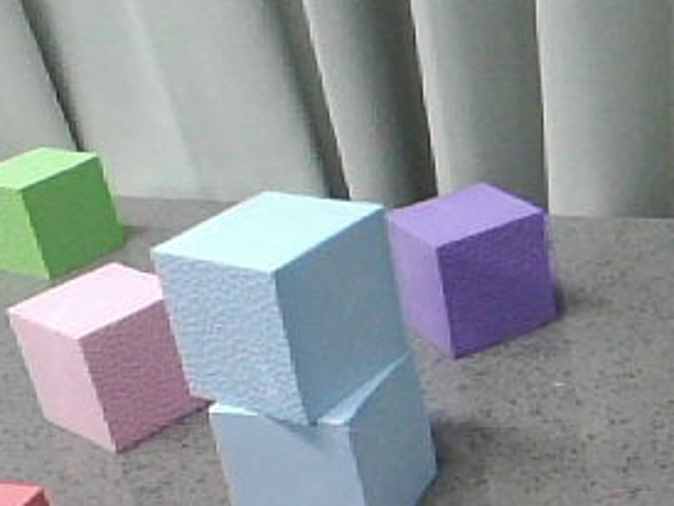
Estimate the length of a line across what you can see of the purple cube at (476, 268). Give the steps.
True size ≈ 7.9 cm
Endpoints: (451, 194), (501, 343)
Size in pixels = √((501 − 451)² + (343 − 194)²) = 157 px
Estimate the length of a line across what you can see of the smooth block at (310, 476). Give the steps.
True size ≈ 8.3 cm
Endpoints: (229, 496), (435, 447)
Size in pixels = √((435 − 229)² + (496 − 447)²) = 212 px
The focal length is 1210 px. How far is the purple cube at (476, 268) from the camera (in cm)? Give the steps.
Depth = focal length × true size / size in pixels = 1210 × 7.9 / 157 = 60.9 cm
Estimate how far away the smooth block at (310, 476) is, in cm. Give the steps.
Depth = focal length × true size / size in pixels = 1210 × 8.3 / 212 = 47.4 cm
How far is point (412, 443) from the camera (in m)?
0.474
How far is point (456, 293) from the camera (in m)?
0.571
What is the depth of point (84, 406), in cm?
55.0
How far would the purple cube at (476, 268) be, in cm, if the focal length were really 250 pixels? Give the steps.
Depth = focal length × true size / size in pixels = 250 × 7.9 / 157 = 12.6 cm
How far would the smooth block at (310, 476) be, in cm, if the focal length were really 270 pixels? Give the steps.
Depth = focal length × true size / size in pixels = 270 × 8.3 / 212 = 10.6 cm
